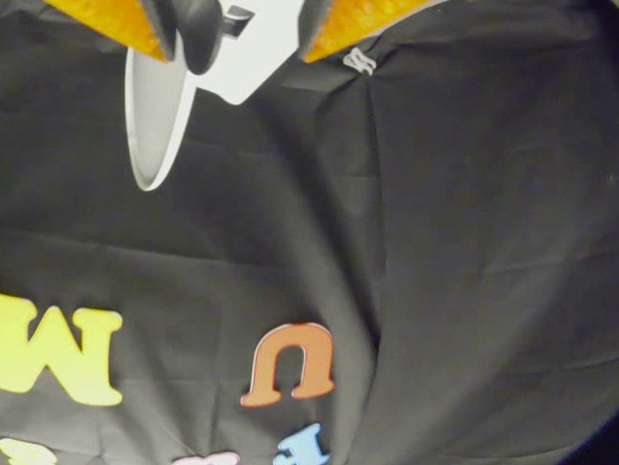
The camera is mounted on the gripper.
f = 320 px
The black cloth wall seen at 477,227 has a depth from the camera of 0.92 meters.
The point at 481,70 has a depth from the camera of 0.94 meters.
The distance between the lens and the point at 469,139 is 0.98 meters.
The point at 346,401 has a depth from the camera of 0.99 meters.
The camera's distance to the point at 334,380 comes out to 1.03 meters.
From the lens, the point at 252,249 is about 0.99 meters away.
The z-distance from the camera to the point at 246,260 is 0.97 meters.
